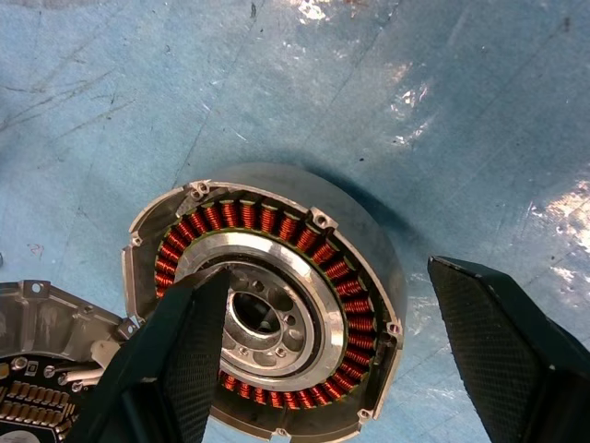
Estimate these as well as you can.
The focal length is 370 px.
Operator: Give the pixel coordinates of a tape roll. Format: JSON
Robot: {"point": null}
